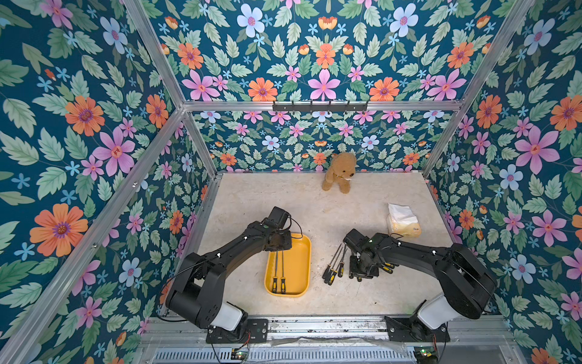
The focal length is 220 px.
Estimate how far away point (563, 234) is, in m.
0.601
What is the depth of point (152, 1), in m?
0.697
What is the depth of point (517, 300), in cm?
73.2
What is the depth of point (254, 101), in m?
0.946
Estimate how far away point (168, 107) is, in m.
0.895
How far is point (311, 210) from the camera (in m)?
1.077
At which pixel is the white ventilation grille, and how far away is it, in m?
(161, 355), 0.714 m
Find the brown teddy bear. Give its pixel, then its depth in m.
(341, 170), 1.018 m
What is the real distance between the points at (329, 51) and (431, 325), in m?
0.934
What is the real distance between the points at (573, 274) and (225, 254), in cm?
89.0
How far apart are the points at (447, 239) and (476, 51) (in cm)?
74.1
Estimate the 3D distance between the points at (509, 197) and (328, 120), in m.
0.745
